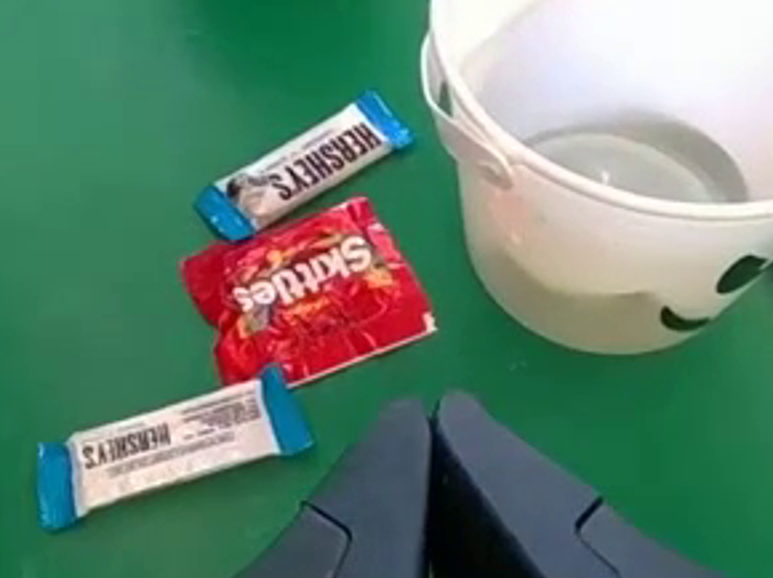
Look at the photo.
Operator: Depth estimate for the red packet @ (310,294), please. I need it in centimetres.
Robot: Depth: 33.4 centimetres.
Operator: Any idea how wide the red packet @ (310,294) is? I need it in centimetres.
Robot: I'd put it at 7.9 centimetres.
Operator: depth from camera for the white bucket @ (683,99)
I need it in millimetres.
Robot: Looks like 352 millimetres.
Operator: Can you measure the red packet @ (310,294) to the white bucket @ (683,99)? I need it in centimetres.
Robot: 17.1 centimetres or so.
